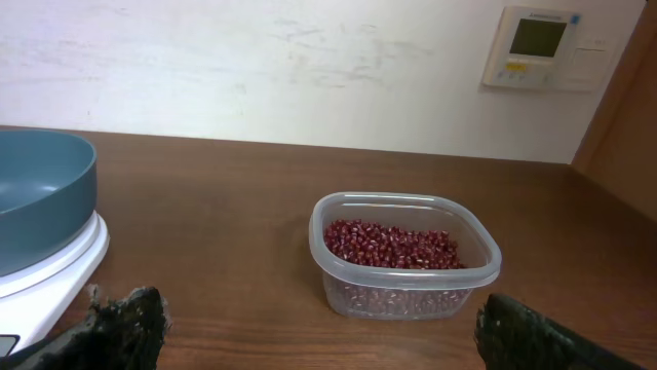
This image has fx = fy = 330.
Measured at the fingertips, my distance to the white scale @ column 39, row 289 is 288 millimeters.
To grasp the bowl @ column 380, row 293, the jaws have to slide right.
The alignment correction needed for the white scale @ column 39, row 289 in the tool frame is 229 millimeters left and 114 millimeters down.
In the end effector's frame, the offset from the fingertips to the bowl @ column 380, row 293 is 43 millimeters right, 117 millimeters down and 134 millimeters forward.
